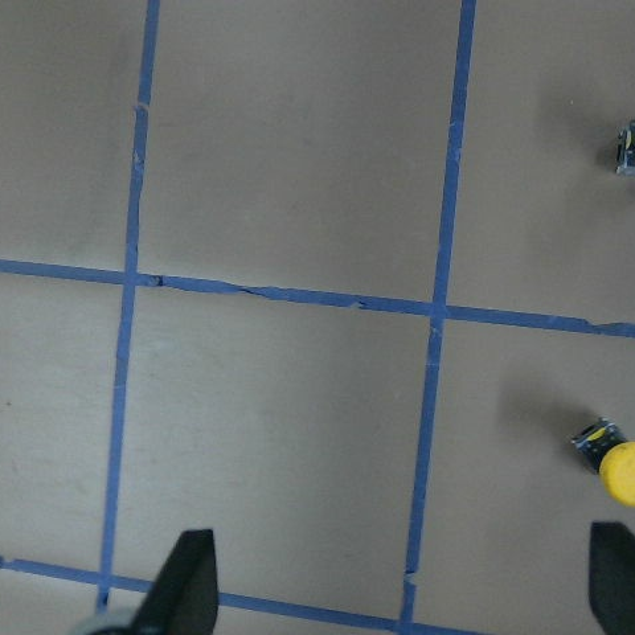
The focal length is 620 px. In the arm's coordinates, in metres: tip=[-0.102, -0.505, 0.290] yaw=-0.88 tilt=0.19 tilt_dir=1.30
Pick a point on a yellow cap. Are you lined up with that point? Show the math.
Yellow cap: pixel (634, 470)
Spot straight below the gripper: (415, 411)
Offset right in the picture ≈ 0.129 m
Offset up in the picture ≈ -0.028 m
Picture right, in the arm's axes = (cos(yaw), sin(yaw)) = (cos(-0.88), sin(-0.88)) = (0.637, -0.771)
Picture up, in the arm's axes = (-sin(yaw), cos(yaw)) = (0.771, 0.637)
Move = offset right × picture right + offset up × picture up = 0.129 × (0.637, -0.771) + (-0.028) × (0.771, 0.637) = (0.061, -0.117) m
Goal = tip + move = (-0.102, -0.505) + (0.061, -0.117) = (-0.041, -0.622) m
Length of the move = √(0.061² + (-0.117)²) = 0.132 m
Lined up (within 0.02 m)? 0.132 ≥ 0.02, so no
